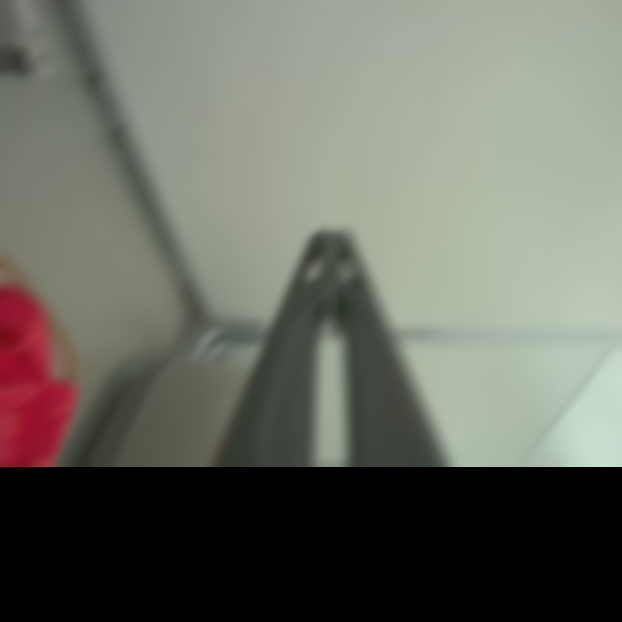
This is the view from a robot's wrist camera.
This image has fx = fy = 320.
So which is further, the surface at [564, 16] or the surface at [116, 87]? The surface at [116, 87]
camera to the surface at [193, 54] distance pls 0.520 metres
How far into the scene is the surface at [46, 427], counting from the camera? 0.364 metres
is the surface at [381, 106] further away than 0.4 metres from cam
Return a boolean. True
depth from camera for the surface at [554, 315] 0.729 metres
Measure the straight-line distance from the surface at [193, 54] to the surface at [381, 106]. 0.330 metres
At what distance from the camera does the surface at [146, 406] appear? 0.630 metres
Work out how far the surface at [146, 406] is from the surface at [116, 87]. 0.615 metres
